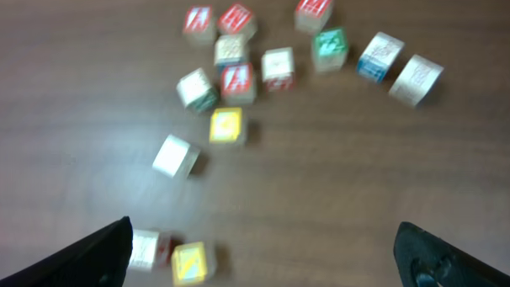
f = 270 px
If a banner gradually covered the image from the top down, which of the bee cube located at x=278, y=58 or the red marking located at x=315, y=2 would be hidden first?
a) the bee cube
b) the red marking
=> b
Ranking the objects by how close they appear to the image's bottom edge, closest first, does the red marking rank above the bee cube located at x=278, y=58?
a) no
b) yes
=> a
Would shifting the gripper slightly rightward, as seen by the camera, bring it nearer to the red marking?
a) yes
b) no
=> a
